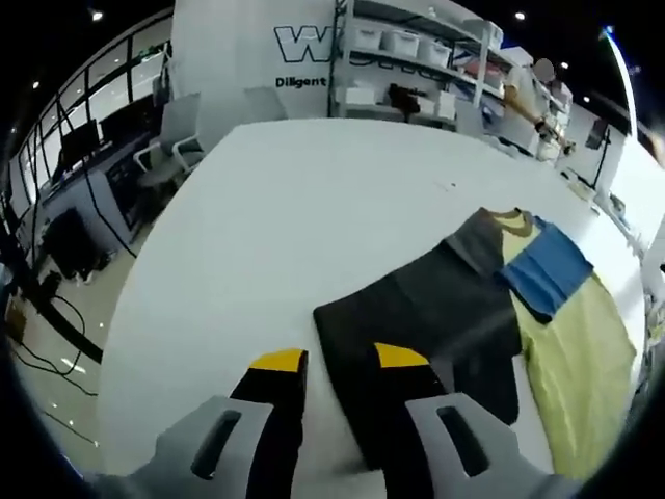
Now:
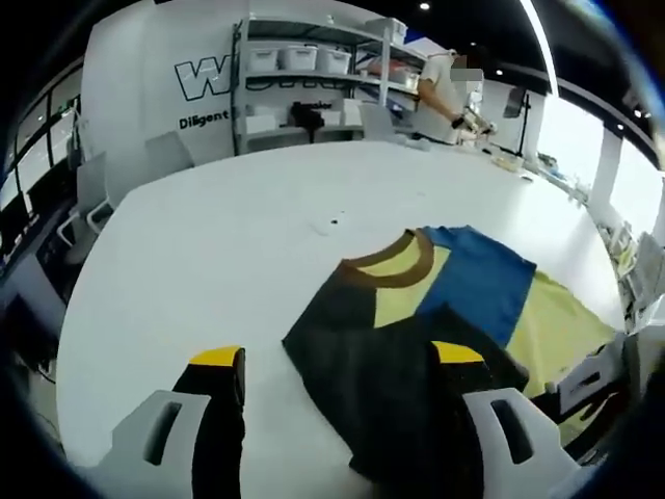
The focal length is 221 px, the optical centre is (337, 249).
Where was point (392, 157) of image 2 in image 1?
[486, 154]
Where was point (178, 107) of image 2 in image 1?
[275, 66]
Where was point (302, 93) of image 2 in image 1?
[400, 76]
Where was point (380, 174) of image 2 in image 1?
[478, 164]
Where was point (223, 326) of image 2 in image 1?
[376, 226]
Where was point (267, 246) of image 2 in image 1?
[402, 186]
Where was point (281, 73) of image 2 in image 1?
[384, 53]
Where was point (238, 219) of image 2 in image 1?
[371, 163]
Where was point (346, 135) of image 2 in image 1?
[438, 125]
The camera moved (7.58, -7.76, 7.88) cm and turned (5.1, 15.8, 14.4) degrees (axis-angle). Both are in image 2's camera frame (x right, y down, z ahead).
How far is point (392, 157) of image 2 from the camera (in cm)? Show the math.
In image 1: (486, 154)
Lens distortion: too large to triangulate
Estimated depth ≈ 70.8 cm
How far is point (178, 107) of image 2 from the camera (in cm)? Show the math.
In image 1: (275, 66)
Lens distortion: too large to triangulate
Estimated depth ≈ 137.0 cm
